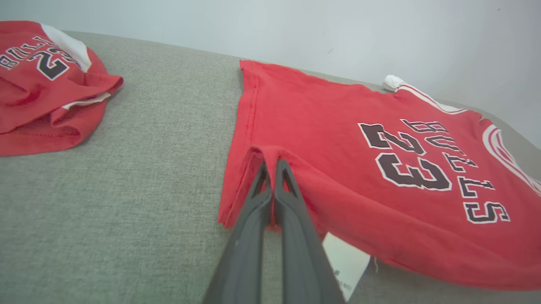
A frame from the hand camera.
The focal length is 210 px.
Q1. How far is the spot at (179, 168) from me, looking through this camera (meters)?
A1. 0.152 meters.

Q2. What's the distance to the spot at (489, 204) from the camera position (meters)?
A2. 0.212 meters.

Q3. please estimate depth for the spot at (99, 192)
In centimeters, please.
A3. 12.9 centimeters.

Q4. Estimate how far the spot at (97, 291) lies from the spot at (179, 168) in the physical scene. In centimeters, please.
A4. 8.5 centimeters.

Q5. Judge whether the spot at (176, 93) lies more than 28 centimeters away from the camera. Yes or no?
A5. No.

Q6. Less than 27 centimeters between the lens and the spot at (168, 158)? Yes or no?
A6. Yes.

